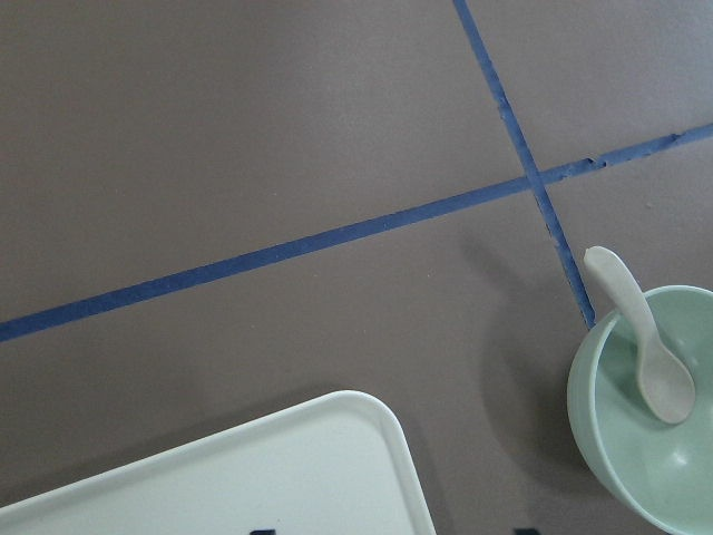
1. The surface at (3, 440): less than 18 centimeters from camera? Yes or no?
No
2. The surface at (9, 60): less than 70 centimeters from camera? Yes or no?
Yes
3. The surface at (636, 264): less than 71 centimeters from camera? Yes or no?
Yes
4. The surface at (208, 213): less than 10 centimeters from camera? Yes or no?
No
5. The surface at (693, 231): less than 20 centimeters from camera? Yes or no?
No
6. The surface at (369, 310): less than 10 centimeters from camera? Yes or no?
No
